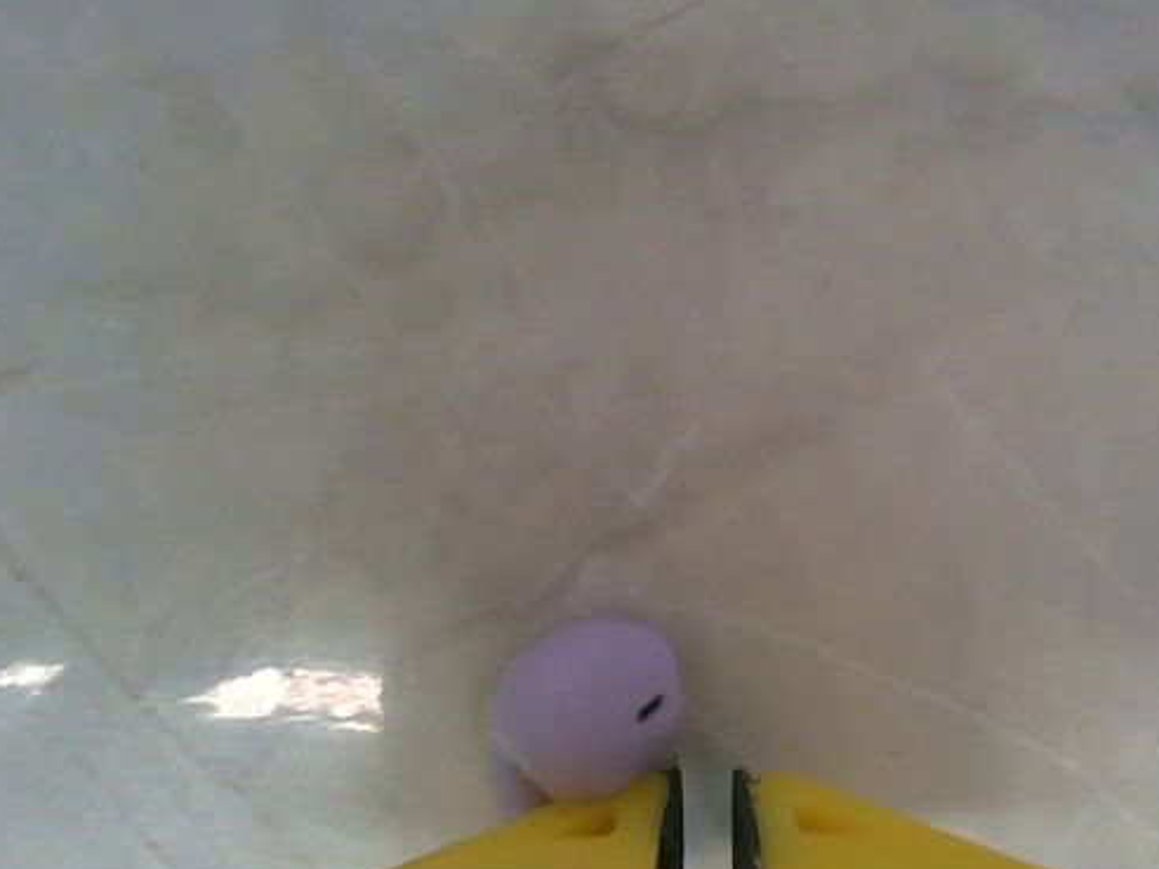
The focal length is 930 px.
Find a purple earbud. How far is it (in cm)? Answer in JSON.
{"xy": [583, 710], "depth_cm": 8.4}
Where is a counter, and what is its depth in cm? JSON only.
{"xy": [1011, 375], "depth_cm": 8.3}
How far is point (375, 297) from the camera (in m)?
0.075
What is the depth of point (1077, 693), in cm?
9.4
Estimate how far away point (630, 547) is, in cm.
8.5
